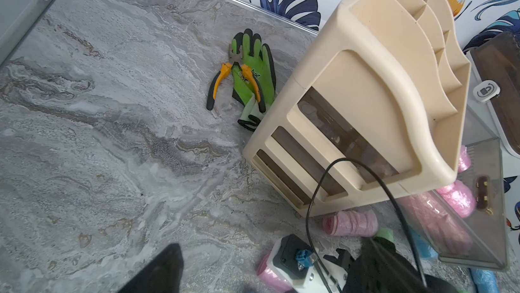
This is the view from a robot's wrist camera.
Query: To widen the gripper's gap from the organizer at <371, 100>, is a move to the left or to the right needed?
Result: left
Query: The organizer at <371, 100> is fixed in place. Closer to the camera or farther from it: which way does the pink roll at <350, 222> have to go to reach it?
Result: closer
Query: Up or down in the image: which way must the organizer at <371, 100> move to reach the pink roll?
Result: down
Query: On which side of the pink roll does the gripper appear in the picture, right or left?
Result: left
